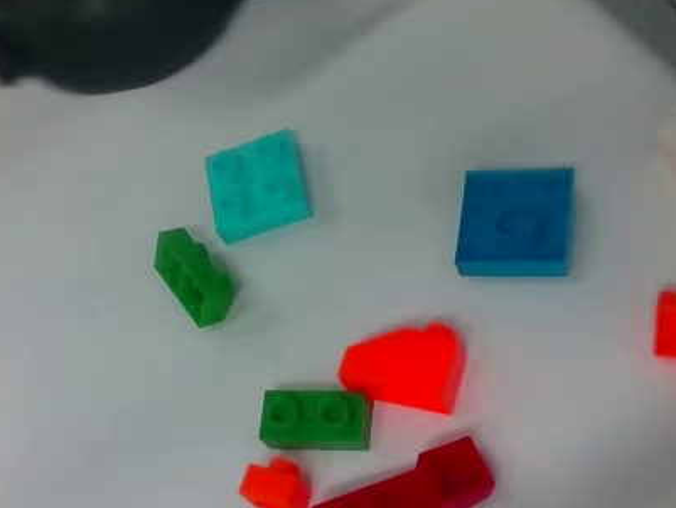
If a scanner read the photo column by column starting from the left, which would it reach first: the small green block at (300, 419) or the blue block at (518, 211)?
a. the blue block b. the small green block
b. the small green block
If the blue block at (518, 211) is dragged toward the small green block at (300, 419), which side of the blue block at (518, 211) leads, left or right?
a. right b. left
b. left
